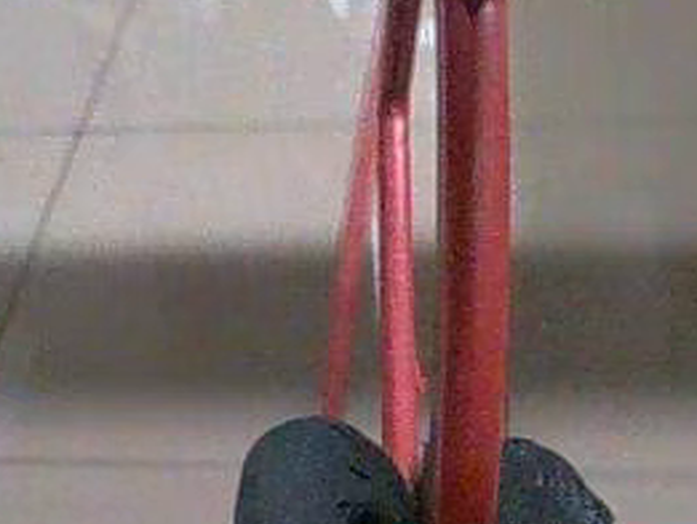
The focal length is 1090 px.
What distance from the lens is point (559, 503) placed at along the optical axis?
0.074m

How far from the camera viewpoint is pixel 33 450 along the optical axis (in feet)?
3.410

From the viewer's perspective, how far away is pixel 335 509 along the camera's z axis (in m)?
0.071

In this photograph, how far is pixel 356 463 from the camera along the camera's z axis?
0.076 m

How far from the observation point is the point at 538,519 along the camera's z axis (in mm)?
72

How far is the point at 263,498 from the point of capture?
0.074m

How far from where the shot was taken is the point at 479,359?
0.223 ft

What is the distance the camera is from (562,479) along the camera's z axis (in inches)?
3.05
